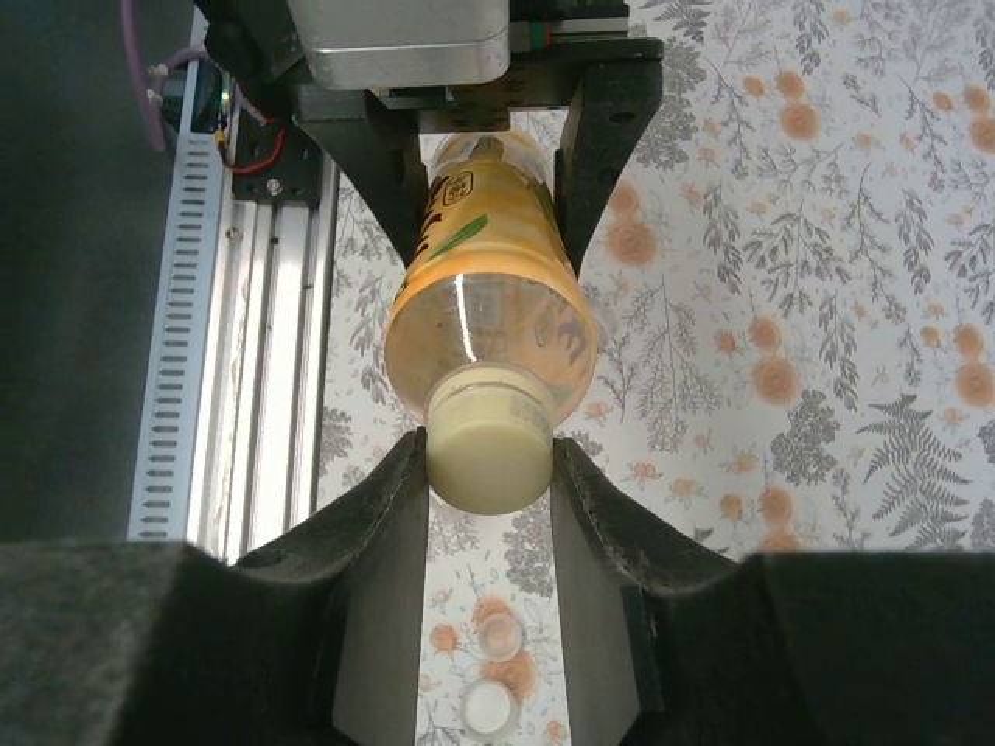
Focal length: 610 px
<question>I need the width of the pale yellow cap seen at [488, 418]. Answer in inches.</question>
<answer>approximately 1.1 inches</answer>
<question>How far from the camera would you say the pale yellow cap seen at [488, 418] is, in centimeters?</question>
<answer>approximately 12.9 centimeters</answer>
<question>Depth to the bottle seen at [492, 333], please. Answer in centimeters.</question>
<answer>approximately 15.3 centimeters</answer>
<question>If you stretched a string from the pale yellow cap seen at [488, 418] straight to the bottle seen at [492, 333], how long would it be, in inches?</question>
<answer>approximately 1.2 inches</answer>
